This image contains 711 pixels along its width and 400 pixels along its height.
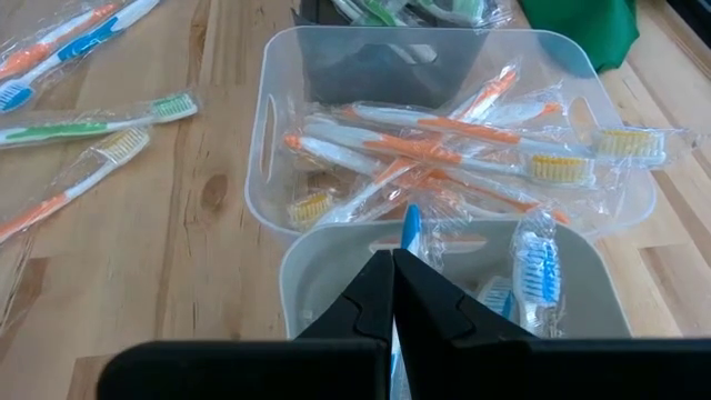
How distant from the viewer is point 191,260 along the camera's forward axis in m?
0.224

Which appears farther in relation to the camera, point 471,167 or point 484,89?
point 484,89

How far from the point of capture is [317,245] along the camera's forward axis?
15.4cm

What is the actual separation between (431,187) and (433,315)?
0.153 metres

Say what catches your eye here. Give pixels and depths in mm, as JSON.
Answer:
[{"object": "blue handle", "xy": [410, 223], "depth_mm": 147}]

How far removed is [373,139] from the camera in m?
0.220

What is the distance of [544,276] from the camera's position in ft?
0.470

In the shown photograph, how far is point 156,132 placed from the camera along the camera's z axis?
27.3 centimetres

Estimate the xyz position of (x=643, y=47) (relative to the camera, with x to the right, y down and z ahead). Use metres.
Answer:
(0.282, -0.152, 0.355)

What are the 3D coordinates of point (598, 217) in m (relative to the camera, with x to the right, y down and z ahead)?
(0.109, 0.008, 0.165)

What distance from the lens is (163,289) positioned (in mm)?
214

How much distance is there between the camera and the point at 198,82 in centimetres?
30.2

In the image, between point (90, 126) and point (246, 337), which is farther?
point (90, 126)

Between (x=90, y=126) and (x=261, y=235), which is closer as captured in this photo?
(x=261, y=235)

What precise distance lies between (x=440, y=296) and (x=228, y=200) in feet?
0.678

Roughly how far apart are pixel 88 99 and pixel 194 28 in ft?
0.377

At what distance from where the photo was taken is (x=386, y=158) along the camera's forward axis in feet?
0.709

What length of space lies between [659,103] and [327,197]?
1.027 ft
